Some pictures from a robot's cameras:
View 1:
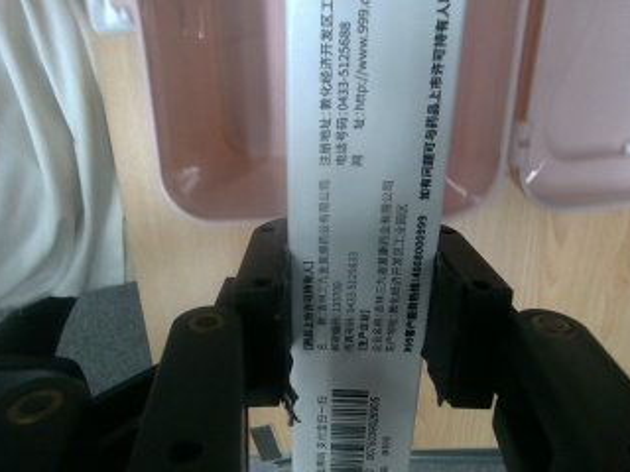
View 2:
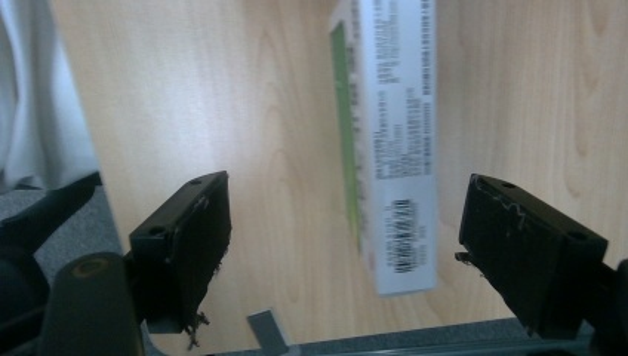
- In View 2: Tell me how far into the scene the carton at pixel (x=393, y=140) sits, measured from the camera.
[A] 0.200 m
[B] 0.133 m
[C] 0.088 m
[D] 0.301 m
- B
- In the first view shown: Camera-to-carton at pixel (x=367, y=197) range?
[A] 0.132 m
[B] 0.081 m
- B
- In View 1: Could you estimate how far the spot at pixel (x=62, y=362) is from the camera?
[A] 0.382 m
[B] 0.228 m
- A
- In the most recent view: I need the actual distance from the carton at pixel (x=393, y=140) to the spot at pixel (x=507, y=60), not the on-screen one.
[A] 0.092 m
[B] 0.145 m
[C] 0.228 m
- B
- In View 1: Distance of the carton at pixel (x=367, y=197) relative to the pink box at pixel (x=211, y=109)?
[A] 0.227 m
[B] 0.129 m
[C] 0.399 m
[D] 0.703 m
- A
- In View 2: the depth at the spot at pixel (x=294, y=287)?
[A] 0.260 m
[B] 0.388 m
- A
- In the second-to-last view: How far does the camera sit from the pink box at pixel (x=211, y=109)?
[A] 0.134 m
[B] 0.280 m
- B
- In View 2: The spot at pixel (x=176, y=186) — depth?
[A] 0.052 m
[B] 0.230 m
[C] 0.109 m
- B
